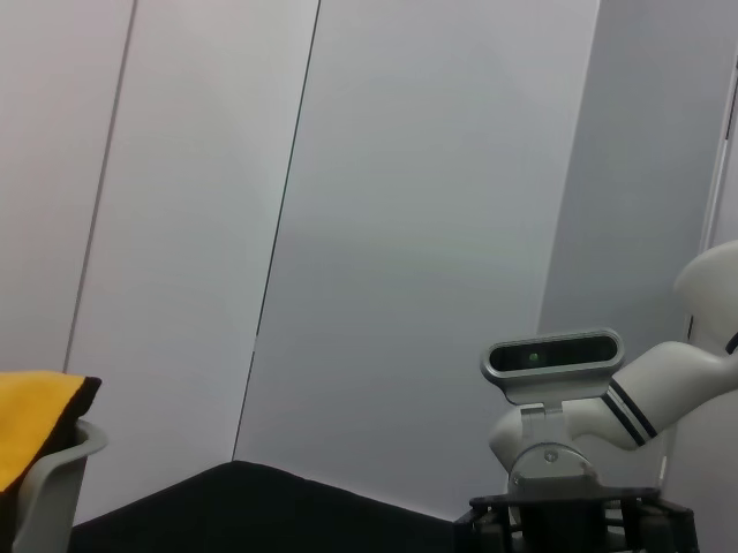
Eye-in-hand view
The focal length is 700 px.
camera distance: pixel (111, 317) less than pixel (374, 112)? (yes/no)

yes

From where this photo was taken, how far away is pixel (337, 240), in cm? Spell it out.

ninety-nine centimetres

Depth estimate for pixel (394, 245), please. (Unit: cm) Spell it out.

ninety-eight centimetres

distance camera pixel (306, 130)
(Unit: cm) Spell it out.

one hundred one centimetres

